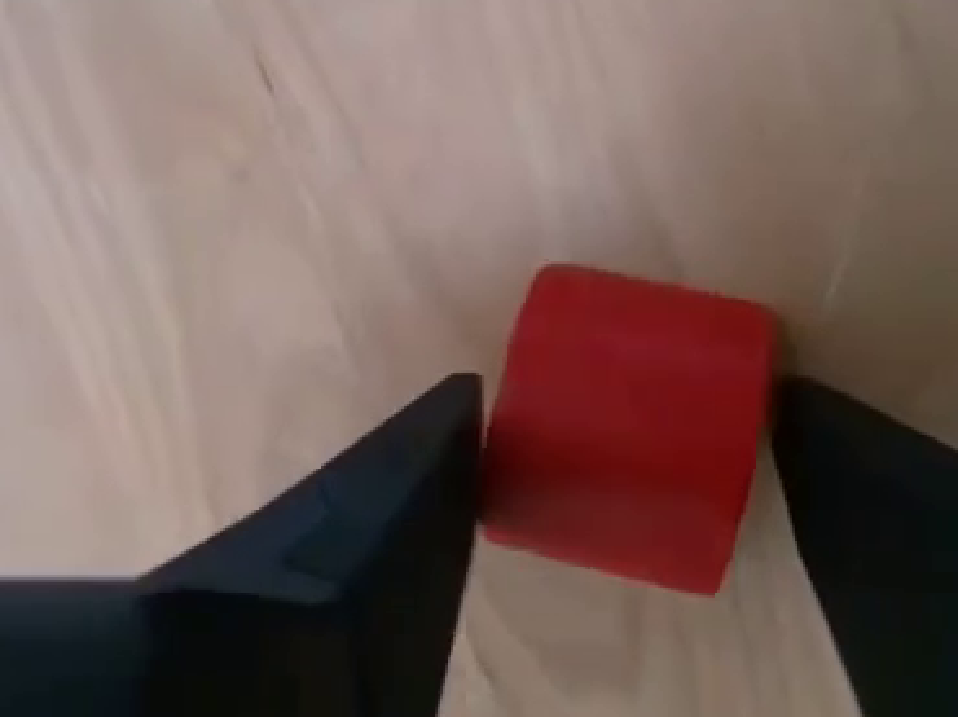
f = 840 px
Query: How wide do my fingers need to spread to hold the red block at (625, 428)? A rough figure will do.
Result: 3 cm
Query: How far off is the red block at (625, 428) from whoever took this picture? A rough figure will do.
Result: 9 cm
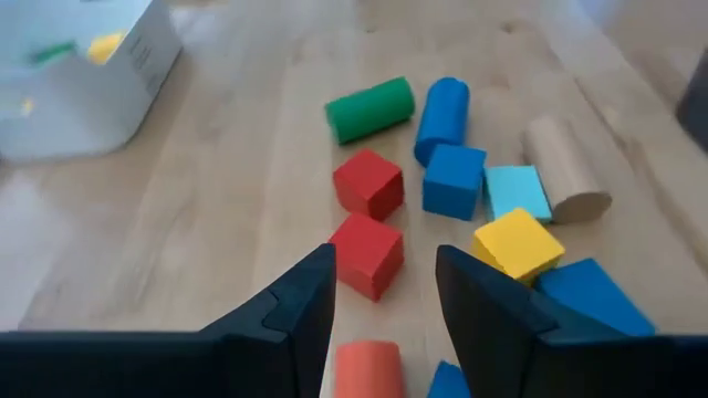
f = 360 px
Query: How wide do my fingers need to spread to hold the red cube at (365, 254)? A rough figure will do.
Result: 4 cm
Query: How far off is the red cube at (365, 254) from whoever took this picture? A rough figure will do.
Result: 17 cm
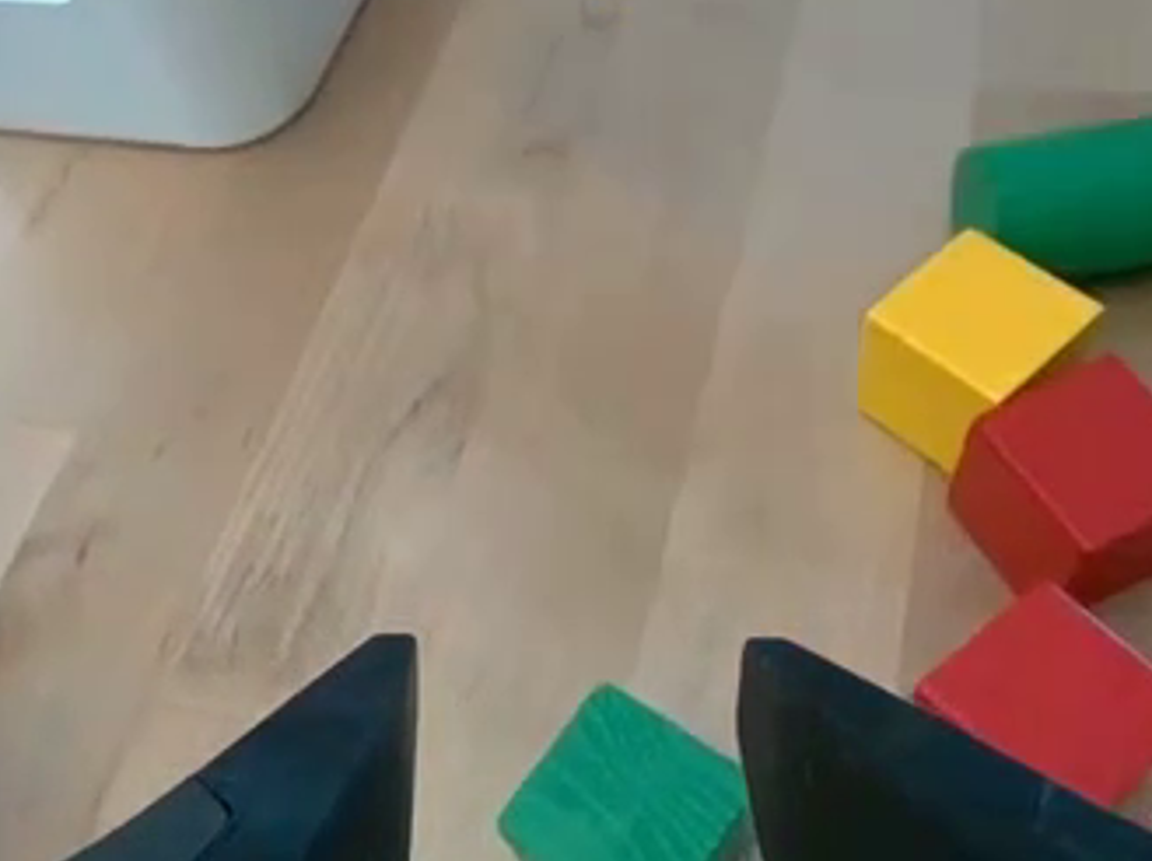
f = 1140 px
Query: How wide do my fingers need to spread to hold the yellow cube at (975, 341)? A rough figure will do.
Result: 4 cm
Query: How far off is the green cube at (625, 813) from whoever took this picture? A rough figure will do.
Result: 17 cm
